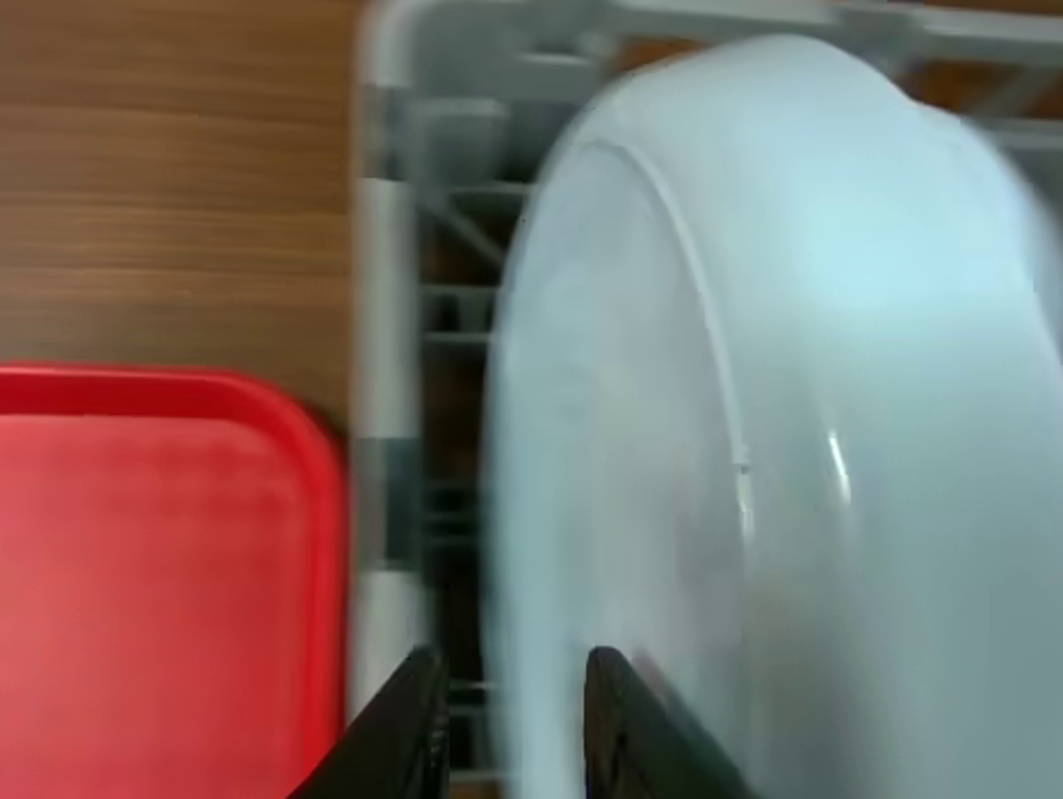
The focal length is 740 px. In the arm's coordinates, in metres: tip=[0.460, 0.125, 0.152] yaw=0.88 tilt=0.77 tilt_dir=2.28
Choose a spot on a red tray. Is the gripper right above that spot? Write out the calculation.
Red tray: pixel (69, 526)
Spot straight below the gripper: (439, 666)
Offset right in the image ≈ -0.122 m
Offset up in the image ≈ 0.043 m
Image right, in the arm's axes = (cos(yaw), sin(yaw)) = (cos(0.88), sin(0.88)) = (0.637, 0.771)
Image up, in the arm's axes = (-sin(yaw), cos(yaw)) = (-0.771, 0.637)
Move = offset right · image right + offset up · image up = -0.122 · (0.637, 0.771) + 0.043 · (-0.771, 0.637) = (-0.111, -0.067) m
New position = tip + move = (0.460, 0.125) + (-0.111, -0.067) = (0.349, 0.058) m
Length of the move = √((-0.111)² + (-0.067)²) = 0.130 m
Lined up (within 0.02 m)? 0.130 ≥ 0.02, so no
